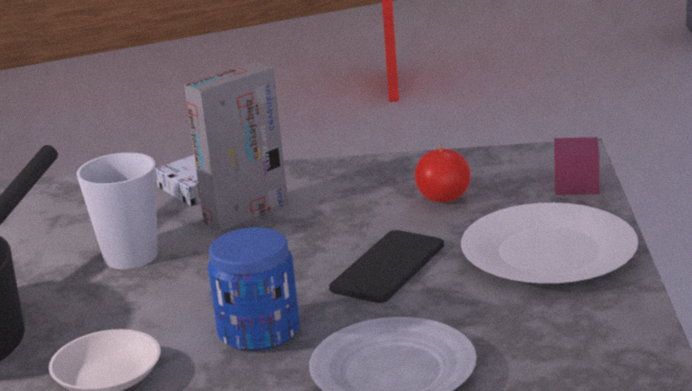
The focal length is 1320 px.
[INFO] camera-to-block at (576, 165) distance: 160 cm.
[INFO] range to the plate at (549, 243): 150 cm.
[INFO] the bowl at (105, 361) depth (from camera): 135 cm.
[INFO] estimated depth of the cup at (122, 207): 149 cm.
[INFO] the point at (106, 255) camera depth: 154 cm.
